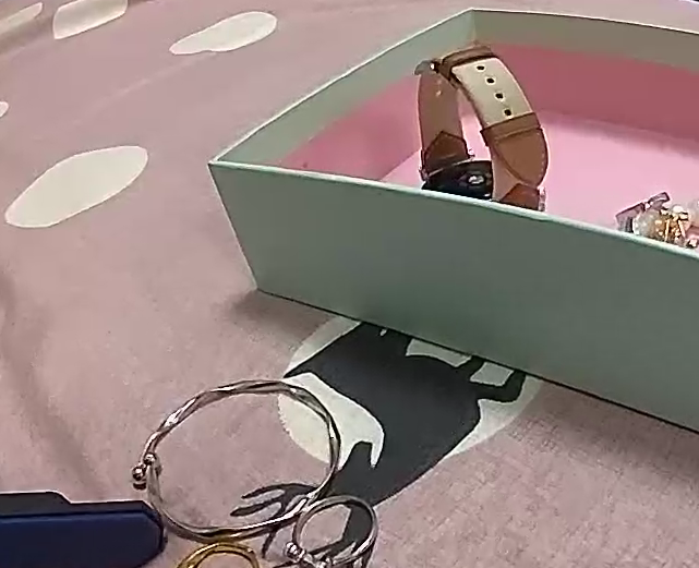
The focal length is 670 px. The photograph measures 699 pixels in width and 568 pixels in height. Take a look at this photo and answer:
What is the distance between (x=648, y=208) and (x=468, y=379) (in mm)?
82

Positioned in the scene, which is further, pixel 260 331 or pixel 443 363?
pixel 260 331

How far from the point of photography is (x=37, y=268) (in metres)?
0.247

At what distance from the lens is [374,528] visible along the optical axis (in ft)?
0.445

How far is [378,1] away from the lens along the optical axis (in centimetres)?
43.0

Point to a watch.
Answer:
(480, 136)

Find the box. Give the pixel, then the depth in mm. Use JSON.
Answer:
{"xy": [617, 327], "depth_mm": 135}

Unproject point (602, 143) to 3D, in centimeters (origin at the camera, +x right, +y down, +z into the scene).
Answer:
(9.7, -6.0, 25.1)

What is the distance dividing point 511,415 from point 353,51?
267 millimetres

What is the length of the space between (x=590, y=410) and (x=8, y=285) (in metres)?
0.219

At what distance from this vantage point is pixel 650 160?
0.770 ft

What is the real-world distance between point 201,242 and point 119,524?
0.123 meters

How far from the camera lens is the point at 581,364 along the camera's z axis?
0.149 meters

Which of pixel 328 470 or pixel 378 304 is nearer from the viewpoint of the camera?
pixel 328 470

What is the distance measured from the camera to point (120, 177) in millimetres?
292

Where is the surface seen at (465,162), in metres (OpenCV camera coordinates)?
(0.040, -0.045, 0.240)

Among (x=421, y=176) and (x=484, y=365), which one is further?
(x=421, y=176)

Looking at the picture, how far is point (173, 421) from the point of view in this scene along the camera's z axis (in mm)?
178

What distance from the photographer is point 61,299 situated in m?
0.229
